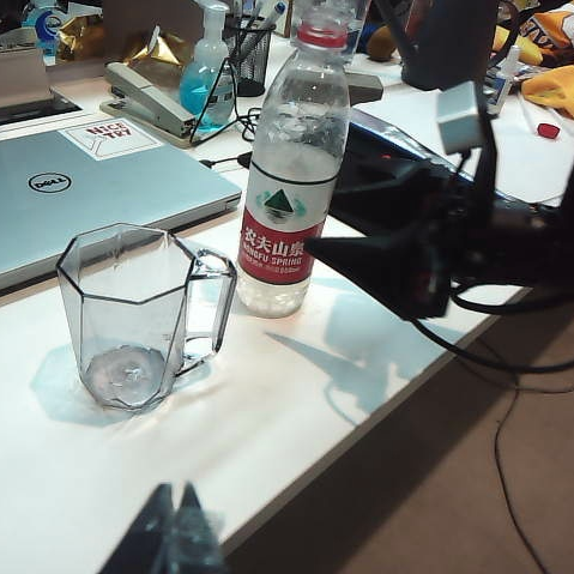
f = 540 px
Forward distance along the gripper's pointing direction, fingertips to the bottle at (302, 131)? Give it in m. 0.298 meters
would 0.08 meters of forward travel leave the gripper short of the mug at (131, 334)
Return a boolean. true
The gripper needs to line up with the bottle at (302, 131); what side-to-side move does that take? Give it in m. 0.055 meters to the right
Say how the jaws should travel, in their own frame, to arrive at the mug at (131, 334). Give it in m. 0.048 meters to the left; 0.095 meters down; 0.193 meters forward
